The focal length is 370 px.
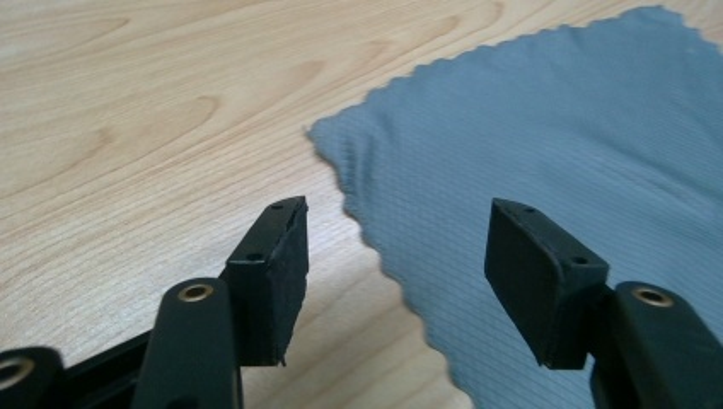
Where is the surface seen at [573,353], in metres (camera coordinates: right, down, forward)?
(0.041, 0.029, 0.070)

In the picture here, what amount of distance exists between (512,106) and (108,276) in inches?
6.88

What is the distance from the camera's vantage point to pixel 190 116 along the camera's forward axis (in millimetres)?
148

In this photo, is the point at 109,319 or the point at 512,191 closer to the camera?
the point at 109,319

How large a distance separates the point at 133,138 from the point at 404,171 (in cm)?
10.5

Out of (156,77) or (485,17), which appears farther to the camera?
(485,17)

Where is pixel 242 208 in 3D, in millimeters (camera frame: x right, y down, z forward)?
(-42, 2, 132)

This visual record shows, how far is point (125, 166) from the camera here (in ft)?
0.441

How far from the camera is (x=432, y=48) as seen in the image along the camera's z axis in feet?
0.605

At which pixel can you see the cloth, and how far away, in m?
[553,145], 0.163 m

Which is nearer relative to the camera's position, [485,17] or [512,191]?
[512,191]

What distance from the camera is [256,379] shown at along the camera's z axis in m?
0.107

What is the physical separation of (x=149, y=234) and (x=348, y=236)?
0.067m

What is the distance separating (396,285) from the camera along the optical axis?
0.412ft

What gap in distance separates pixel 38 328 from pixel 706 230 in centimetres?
24.1

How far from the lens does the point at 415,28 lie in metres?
0.190

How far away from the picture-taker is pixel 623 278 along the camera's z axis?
5.39 inches

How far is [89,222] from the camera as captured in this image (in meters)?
0.123
